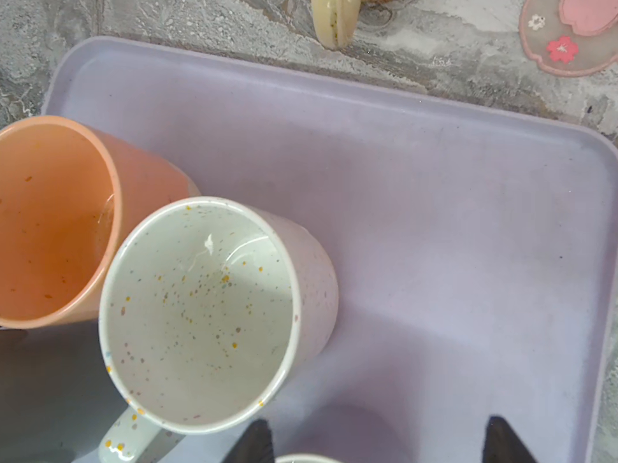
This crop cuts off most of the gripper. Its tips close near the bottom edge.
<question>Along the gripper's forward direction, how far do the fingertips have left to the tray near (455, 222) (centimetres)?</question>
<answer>16.7</answer>
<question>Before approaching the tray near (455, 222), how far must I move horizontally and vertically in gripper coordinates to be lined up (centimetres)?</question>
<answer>4.9 right and 4.0 down</answer>
